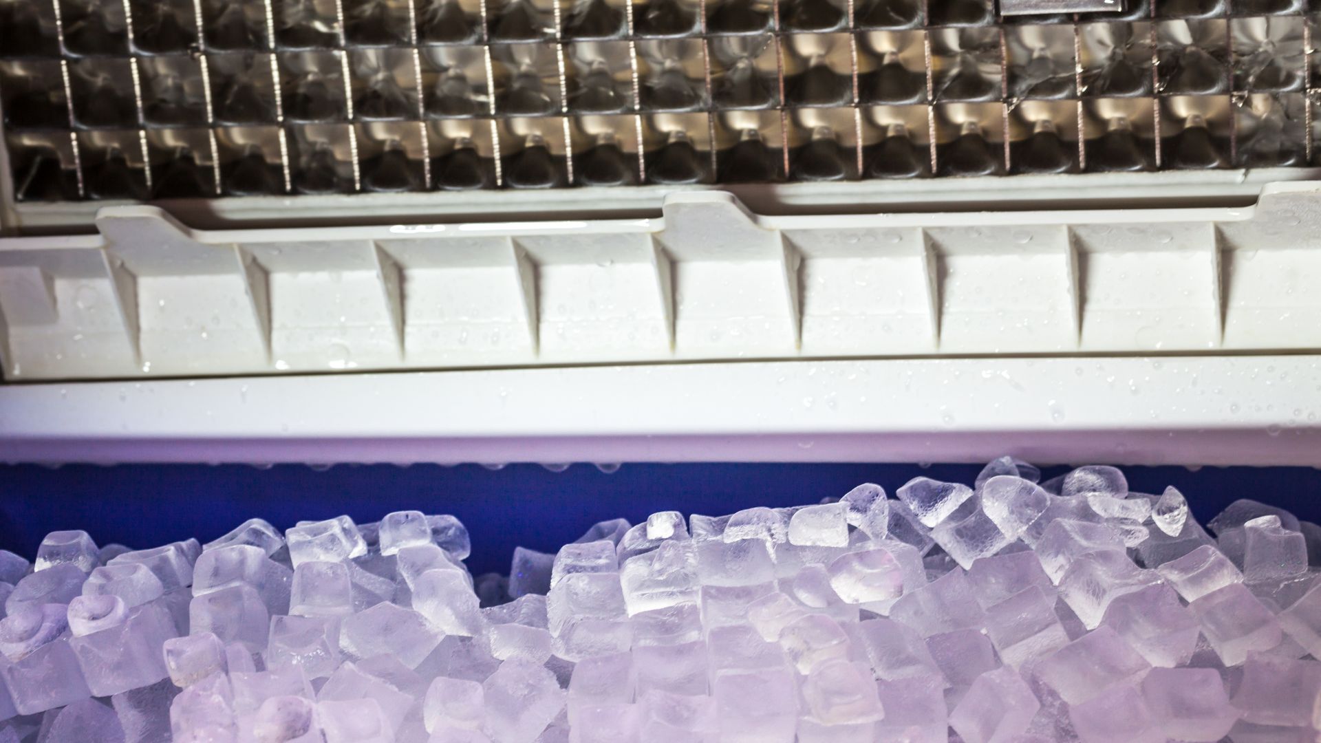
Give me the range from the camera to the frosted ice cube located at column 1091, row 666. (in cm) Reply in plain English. Around 32.6 cm.
